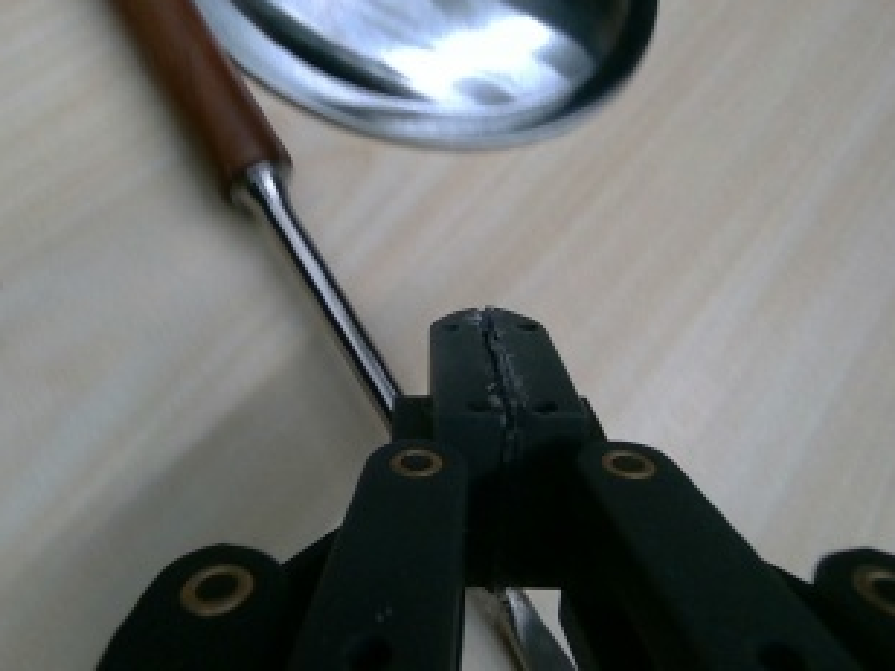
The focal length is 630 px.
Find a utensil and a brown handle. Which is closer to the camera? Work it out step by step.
Utensil: pixel (446, 59), depth ≈ 16.7 cm
Brown handle: pixel (219, 108), depth ≈ 14.1 cm
Depths: 14.1 < 16.7
Closer to the camera: brown handle
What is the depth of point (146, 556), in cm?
11.9
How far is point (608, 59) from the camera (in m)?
0.182
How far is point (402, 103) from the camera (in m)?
0.161
